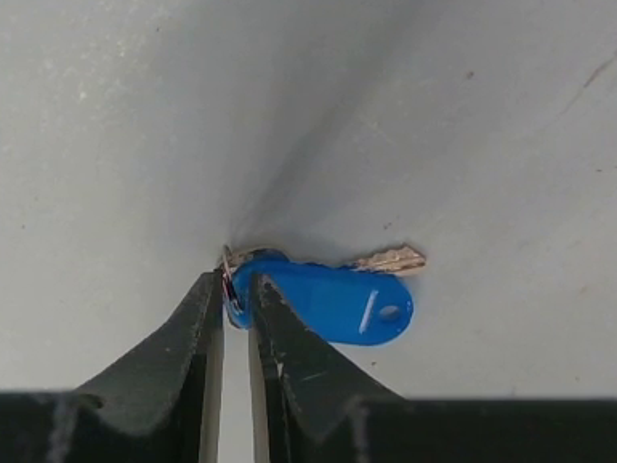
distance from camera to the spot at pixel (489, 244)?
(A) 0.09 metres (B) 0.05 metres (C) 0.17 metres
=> (C)
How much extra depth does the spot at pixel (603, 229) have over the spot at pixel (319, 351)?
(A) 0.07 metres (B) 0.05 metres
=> (A)
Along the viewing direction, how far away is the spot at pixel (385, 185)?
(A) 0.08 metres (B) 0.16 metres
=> (B)
